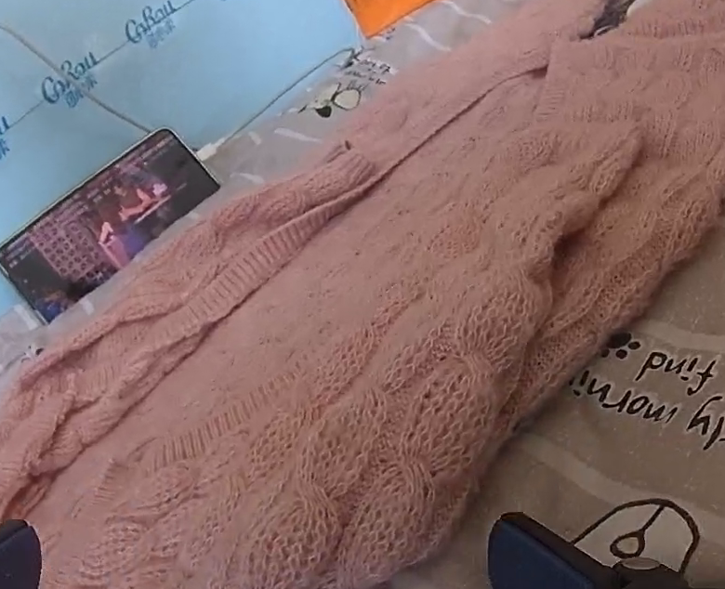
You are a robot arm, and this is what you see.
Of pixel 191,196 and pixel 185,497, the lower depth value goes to pixel 185,497.
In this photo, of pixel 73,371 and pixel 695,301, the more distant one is pixel 73,371.
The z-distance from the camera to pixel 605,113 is 253 mm.
